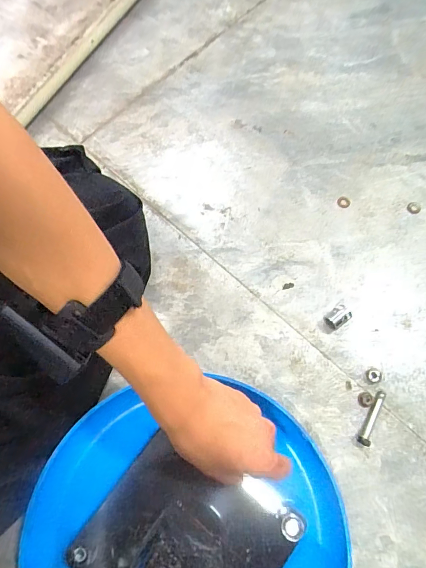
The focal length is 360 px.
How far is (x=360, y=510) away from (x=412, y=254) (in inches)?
11.73

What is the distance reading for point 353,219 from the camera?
1.536ft

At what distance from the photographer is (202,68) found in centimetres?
55.0

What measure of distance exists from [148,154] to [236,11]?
0.311m

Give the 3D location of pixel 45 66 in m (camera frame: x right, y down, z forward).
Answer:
(-0.246, -0.320, 0.530)

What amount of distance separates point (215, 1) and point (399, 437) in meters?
0.694

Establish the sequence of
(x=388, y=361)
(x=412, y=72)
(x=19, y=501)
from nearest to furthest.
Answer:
(x=19, y=501) < (x=388, y=361) < (x=412, y=72)

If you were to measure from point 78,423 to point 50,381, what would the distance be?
6.4 centimetres

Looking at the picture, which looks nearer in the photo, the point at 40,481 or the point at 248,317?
the point at 40,481

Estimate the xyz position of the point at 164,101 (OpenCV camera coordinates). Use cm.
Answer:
(-7.1, -26.9, 53.3)

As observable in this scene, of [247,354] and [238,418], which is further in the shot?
[247,354]

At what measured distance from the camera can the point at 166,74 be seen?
0.554 meters

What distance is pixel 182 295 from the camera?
0.435 meters

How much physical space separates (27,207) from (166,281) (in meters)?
0.264

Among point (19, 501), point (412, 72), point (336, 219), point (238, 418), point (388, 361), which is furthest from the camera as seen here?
point (412, 72)

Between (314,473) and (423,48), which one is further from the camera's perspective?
(423,48)

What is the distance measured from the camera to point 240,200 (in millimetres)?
480

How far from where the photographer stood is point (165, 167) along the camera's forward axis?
0.498 meters

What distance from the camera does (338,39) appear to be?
57.3 cm

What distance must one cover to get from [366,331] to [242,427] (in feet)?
0.688

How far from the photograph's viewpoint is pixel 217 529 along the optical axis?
1.070 feet

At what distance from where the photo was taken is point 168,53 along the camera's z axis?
1.858 feet

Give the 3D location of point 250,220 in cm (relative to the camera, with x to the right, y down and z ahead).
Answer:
(4.8, -8.2, 46.9)
